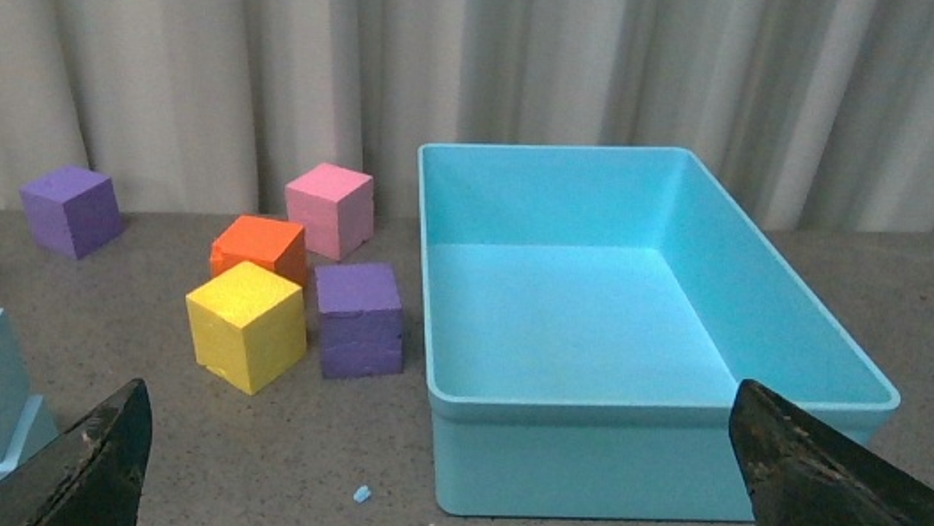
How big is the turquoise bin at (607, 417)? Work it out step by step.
True size ≈ 28.8 cm
Opposite edges: (426, 330), (852, 337)
Apparent size = √((852 - 426)² + (337 - 330)²) = 426 px
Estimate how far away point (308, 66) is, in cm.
67.1
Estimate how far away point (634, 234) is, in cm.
66.8
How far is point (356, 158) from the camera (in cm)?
72.4
